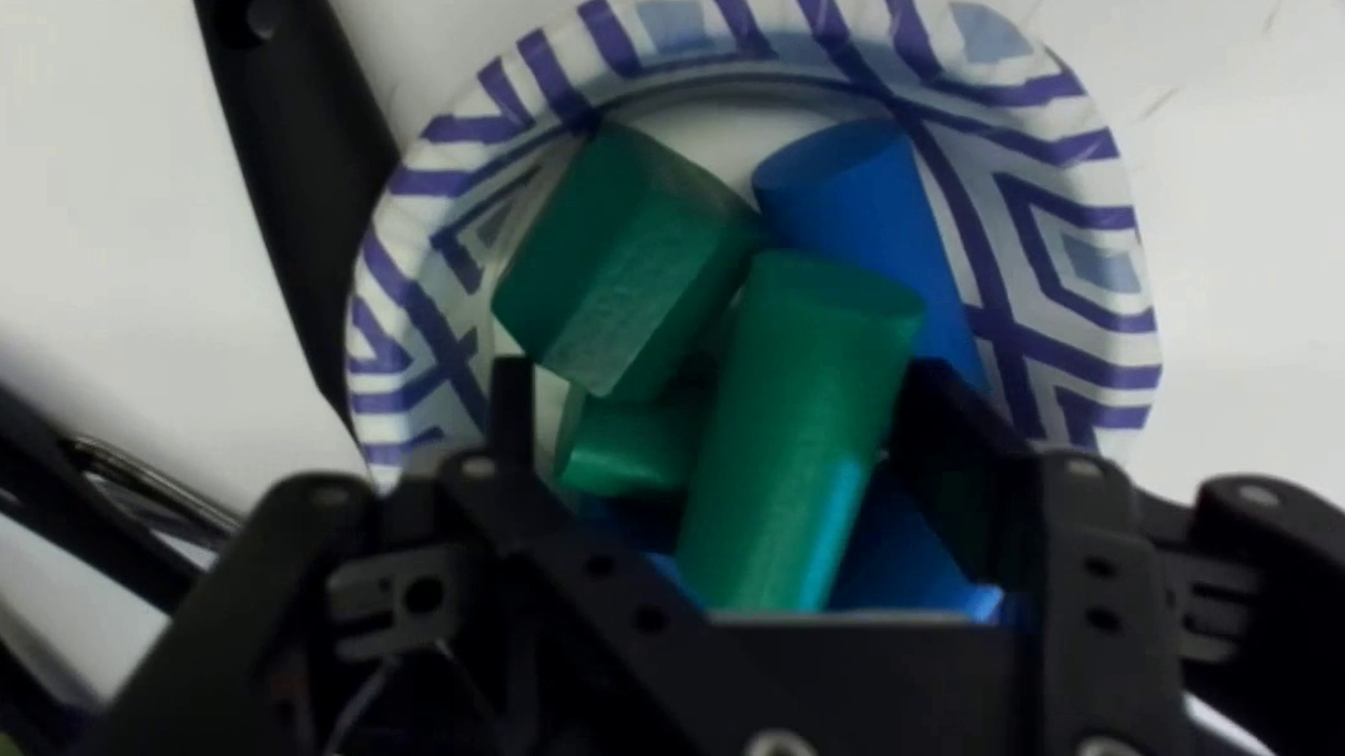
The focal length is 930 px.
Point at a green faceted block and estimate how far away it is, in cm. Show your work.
Location: (622, 277)
Opposite edges: (540, 215), (711, 323)
Size in the image = √((711 − 540)² + (323 − 215)²) = 202 px
True size ≈ 3.8 cm
Distance from the camera = focal length × true size / size in the image = 930 × 3.8 / 202 = 17.5 cm
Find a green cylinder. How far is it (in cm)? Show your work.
Location: (825, 319)
Opposite edges: (711, 415), (871, 466)
Size in the image = √((871 − 711)² + (466 − 415)²) = 168 px
True size ≈ 2.9 cm
Distance from the camera = focal length × true size / size in the image = 930 × 2.9 / 168 = 16.1 cm
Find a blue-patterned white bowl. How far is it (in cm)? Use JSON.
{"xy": [804, 29], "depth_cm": 15.2}
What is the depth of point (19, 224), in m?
0.224
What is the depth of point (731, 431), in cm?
16.7
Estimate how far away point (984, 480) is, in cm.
13.1
